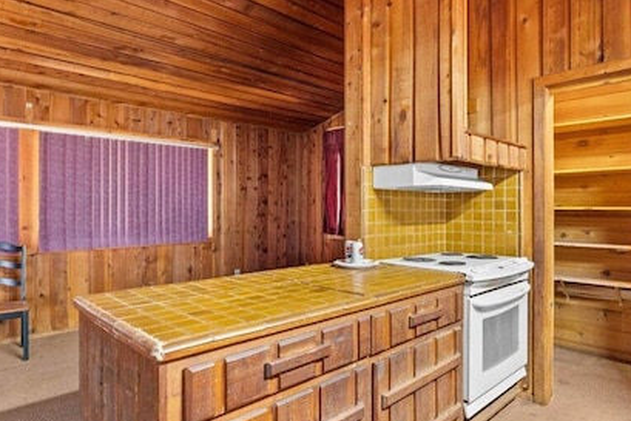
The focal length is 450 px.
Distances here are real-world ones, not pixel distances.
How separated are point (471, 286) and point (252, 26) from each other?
265 centimetres

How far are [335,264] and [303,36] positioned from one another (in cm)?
234

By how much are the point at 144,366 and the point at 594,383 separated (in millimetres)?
3106

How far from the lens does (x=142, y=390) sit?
1226mm

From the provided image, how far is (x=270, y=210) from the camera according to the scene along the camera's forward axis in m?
6.10

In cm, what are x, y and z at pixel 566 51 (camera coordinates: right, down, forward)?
(151, -96, 253)

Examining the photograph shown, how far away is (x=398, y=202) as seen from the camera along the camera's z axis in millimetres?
2792

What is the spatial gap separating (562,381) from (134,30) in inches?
158

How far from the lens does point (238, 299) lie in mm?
1648

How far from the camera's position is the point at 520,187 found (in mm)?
2799

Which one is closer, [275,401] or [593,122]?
[275,401]

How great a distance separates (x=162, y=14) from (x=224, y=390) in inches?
115

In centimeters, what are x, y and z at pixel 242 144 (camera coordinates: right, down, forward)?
(-89, -84, 578)

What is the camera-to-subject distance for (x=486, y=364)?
7.65ft

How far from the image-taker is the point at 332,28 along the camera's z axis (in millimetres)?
3844

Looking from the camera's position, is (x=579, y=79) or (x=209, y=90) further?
(x=209, y=90)

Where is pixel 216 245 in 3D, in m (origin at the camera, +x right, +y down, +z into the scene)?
(-1.17, 0.43, 5.60)

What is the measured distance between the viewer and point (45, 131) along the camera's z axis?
4.37m

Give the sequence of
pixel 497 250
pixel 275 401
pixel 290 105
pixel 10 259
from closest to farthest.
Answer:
pixel 275 401 → pixel 497 250 → pixel 10 259 → pixel 290 105

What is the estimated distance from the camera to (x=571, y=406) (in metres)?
2.66

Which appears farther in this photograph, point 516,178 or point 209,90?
point 209,90

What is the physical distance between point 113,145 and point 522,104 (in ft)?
12.9

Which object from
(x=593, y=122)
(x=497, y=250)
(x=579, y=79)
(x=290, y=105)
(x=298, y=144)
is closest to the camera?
(x=579, y=79)
